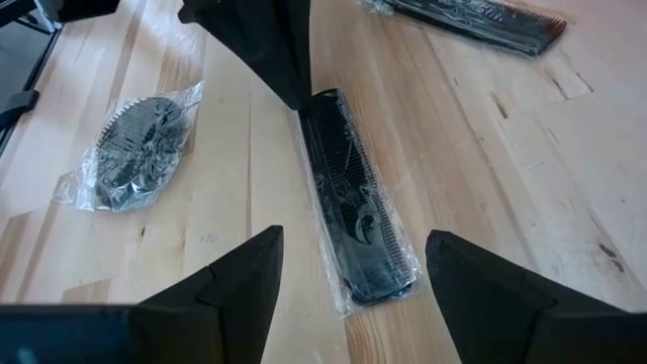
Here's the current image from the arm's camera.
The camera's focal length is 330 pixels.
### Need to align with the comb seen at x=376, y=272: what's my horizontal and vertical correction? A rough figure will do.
1 cm right; 3 cm down

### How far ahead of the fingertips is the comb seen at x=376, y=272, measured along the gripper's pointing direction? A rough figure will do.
Approximately 2 cm

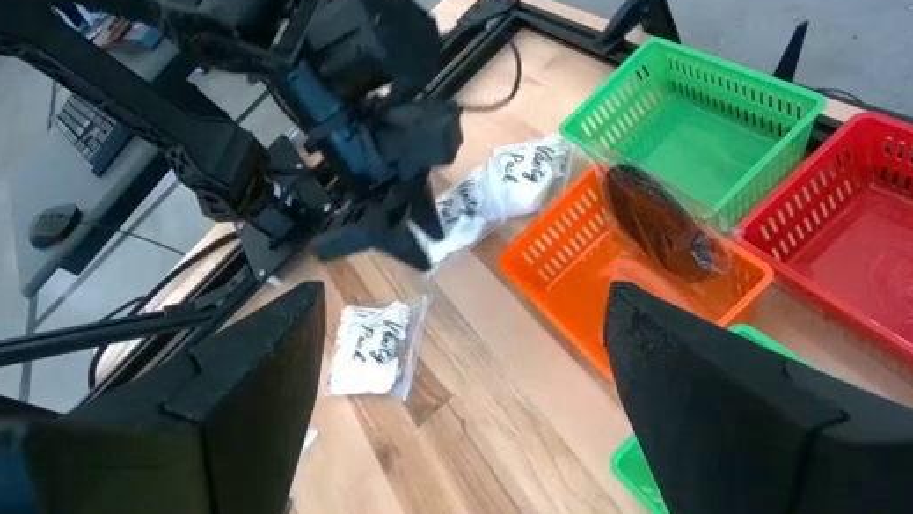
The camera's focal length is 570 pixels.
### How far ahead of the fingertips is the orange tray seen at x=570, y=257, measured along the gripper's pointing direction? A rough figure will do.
Approximately 32 cm

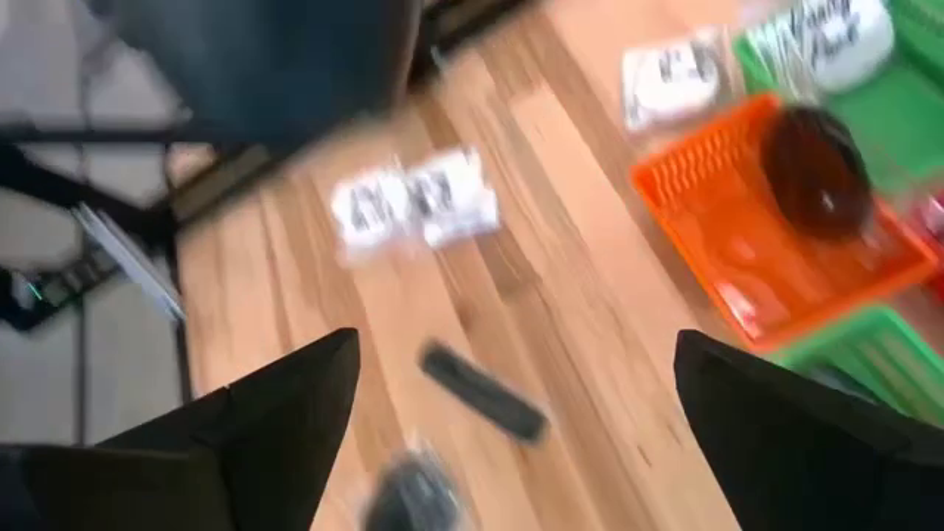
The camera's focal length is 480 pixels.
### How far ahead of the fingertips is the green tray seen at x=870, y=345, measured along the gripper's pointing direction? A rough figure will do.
Approximately 17 cm

